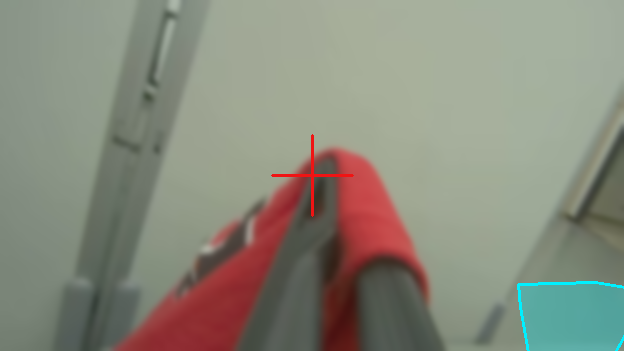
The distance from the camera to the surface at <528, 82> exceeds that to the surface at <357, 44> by 16cm.
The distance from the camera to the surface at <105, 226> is 58cm.
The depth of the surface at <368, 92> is 63cm.
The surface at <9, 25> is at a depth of 44cm.
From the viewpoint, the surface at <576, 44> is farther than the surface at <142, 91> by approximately 23cm.
